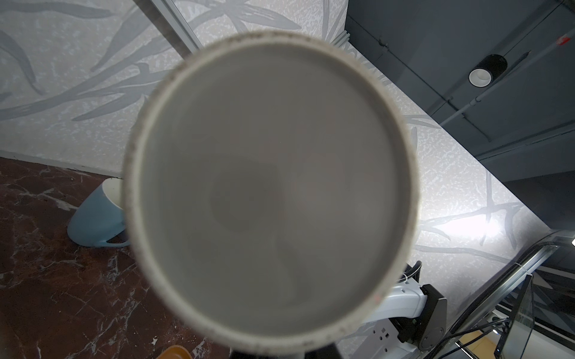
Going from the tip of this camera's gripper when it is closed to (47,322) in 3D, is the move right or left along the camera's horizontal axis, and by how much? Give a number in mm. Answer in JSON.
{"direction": "left", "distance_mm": 314}

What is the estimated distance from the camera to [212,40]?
0.508 meters

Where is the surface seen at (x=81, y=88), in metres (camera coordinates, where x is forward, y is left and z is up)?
(0.399, 0.406, 0.168)

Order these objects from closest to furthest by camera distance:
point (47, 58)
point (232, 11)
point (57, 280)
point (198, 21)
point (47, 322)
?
point (47, 322) < point (57, 280) < point (47, 58) < point (198, 21) < point (232, 11)

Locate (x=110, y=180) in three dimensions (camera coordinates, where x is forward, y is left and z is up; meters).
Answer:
(0.378, 0.331, -0.003)

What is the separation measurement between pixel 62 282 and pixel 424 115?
1089 millimetres

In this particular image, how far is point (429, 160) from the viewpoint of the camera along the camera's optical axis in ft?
2.568

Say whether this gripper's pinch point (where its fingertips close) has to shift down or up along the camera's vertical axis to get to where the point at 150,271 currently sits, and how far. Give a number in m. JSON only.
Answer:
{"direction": "up", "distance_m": 0.032}

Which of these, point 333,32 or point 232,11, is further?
point 333,32

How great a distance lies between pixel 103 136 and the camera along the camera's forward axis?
19.62 inches

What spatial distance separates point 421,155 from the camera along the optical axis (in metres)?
0.791

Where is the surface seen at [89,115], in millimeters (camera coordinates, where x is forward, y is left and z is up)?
(442, 433, 131)

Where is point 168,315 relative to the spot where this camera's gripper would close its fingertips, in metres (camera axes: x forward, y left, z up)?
(0.315, 0.238, -0.209)

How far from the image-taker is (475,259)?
0.720m

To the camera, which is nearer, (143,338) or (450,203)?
(143,338)

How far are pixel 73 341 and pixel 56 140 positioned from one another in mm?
383

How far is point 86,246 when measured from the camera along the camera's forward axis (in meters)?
0.363

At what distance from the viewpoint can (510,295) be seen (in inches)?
26.59

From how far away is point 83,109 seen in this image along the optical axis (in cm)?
42.6

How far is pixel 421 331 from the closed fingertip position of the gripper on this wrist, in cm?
40.3

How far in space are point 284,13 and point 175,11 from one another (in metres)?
0.347

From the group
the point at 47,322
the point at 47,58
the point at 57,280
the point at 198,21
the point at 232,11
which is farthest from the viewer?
the point at 232,11

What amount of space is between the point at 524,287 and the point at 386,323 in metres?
0.483

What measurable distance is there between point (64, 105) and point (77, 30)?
5.64 inches

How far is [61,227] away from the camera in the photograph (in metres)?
0.354

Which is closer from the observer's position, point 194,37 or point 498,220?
point 194,37

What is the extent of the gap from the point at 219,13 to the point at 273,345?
607 mm
